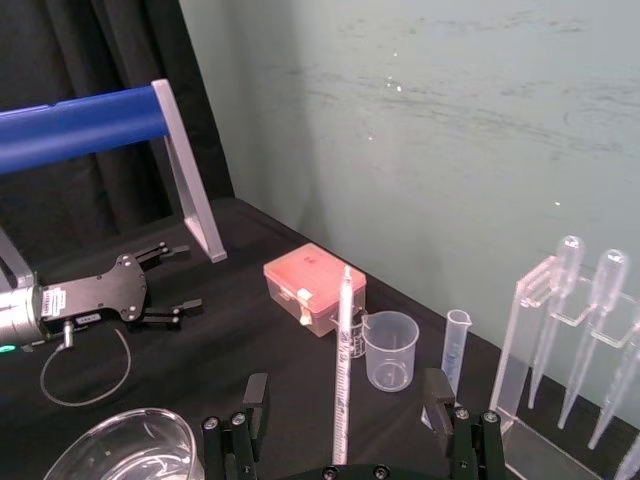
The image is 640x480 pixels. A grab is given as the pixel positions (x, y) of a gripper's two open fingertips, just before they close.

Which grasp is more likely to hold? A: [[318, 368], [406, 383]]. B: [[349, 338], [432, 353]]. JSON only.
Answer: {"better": "B", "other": "slips"}

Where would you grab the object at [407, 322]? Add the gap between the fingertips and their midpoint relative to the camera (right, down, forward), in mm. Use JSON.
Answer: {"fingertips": [[353, 349], [428, 352]], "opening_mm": 76, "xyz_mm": [69, 108, 407]}

